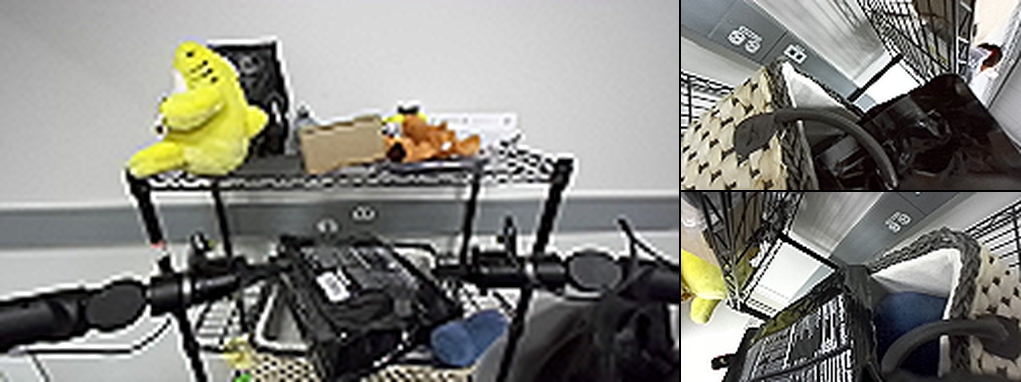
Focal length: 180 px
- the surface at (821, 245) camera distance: 77.5 cm.
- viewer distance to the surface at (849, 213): 58.5 cm.
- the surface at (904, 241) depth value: 61.3 cm.
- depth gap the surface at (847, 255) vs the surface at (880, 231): 17.4 cm.
